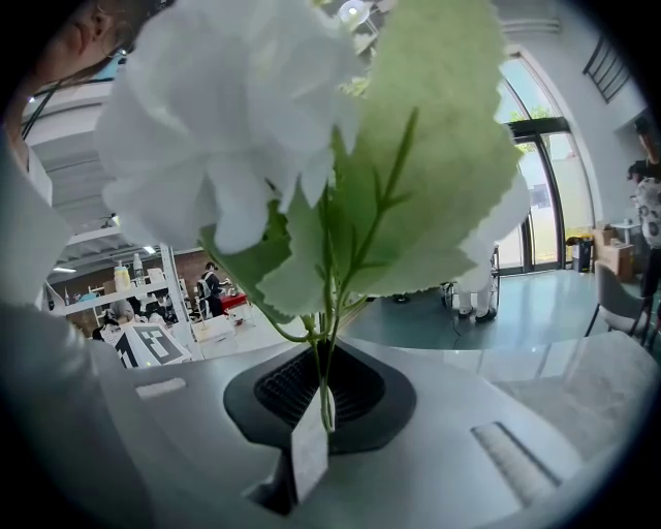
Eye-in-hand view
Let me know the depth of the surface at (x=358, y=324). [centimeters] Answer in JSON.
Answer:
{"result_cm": 211.5}
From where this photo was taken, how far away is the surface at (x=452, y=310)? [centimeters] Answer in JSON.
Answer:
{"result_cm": 173.0}
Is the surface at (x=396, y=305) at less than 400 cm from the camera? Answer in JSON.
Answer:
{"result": true}
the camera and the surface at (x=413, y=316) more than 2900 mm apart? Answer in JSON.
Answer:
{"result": false}
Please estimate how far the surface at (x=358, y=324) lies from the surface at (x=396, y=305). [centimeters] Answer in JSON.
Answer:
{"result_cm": 75.3}
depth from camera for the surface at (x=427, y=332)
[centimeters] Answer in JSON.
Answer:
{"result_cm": 152.4}
